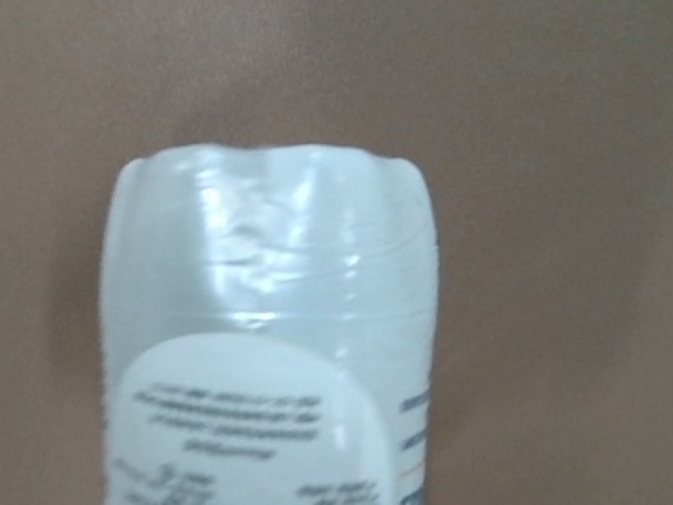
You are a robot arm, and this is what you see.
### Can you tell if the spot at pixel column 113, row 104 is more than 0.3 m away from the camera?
No.

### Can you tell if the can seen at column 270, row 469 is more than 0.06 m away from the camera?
Yes.

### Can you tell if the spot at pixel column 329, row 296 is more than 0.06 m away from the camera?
Yes.

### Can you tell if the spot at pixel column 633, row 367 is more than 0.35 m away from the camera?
No.

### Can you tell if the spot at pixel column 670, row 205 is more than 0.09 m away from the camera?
Yes.

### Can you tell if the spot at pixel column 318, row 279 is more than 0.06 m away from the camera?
Yes.

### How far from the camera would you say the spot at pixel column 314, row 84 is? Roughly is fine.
Somewhere near 0.20 m.

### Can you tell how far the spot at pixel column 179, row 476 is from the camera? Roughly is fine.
It's 0.13 m away.

